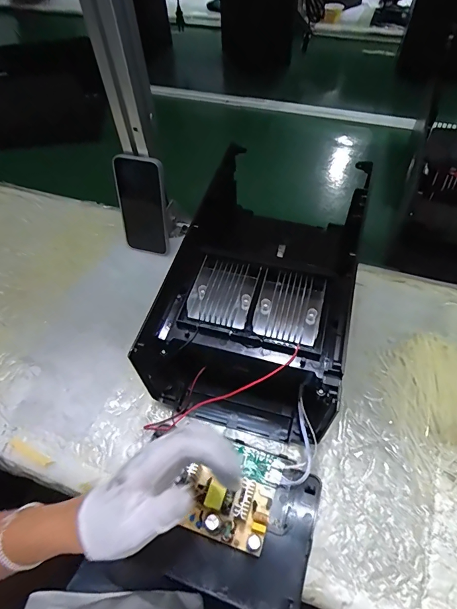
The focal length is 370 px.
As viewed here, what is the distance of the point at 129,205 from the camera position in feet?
1.895

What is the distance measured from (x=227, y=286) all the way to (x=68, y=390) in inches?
9.80

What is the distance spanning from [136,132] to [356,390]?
438 mm

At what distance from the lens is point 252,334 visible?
39.5cm

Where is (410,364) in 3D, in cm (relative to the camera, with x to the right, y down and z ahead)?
(22.6, 7.4, 46.3)

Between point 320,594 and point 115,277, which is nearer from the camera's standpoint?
point 320,594

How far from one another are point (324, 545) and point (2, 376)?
1.422ft

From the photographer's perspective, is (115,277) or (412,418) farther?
(115,277)

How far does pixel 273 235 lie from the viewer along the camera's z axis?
1.954 feet

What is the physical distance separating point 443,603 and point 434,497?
88 mm

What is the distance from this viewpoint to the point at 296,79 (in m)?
1.084

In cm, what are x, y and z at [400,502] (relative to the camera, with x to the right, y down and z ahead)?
(17.7, 20.4, 38.5)

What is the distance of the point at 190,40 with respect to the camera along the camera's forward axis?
3.676 feet

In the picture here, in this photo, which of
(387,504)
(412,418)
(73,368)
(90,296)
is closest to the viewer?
(387,504)

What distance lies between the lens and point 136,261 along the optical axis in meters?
0.597

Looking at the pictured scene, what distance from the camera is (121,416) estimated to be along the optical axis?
453 millimetres

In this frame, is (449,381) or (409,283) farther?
(409,283)

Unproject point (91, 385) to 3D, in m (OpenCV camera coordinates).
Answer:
(-0.175, 0.104, 0.478)

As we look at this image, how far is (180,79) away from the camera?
46.93 inches

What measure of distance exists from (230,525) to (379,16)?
146.5 centimetres

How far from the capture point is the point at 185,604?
1.539ft

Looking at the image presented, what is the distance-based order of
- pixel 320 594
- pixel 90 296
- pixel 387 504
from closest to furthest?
pixel 320 594 < pixel 387 504 < pixel 90 296

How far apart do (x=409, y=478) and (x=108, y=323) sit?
413mm
